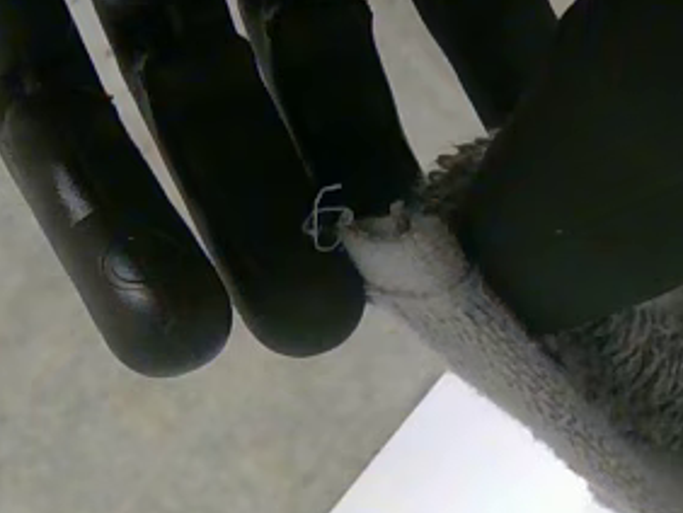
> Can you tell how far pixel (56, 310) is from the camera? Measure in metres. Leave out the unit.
0.649
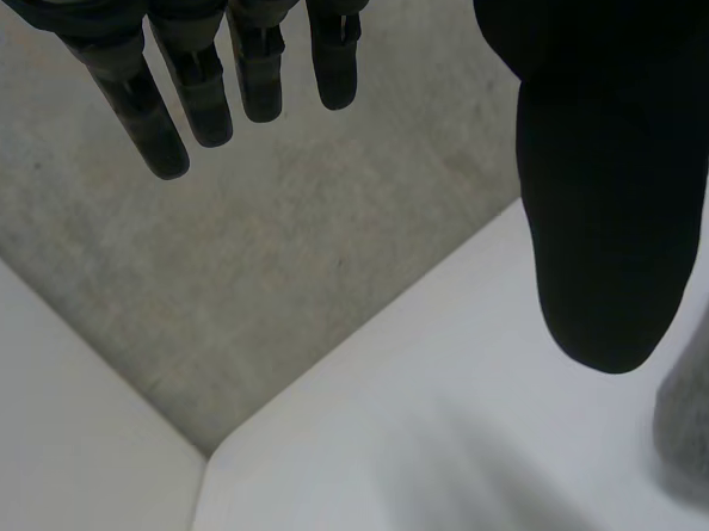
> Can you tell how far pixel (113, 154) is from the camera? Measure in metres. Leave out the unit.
0.639
